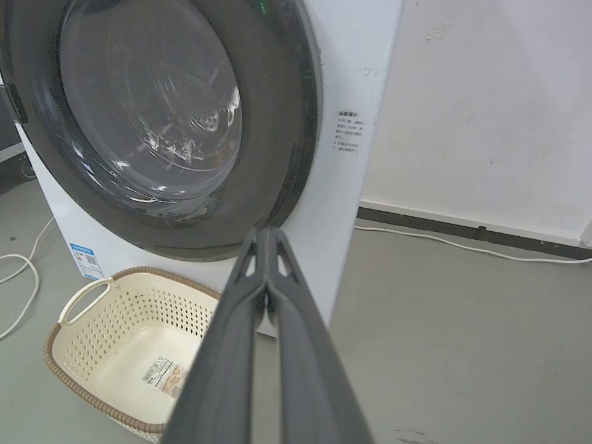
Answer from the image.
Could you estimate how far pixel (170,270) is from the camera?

584 mm.

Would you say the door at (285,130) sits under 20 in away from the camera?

Yes.

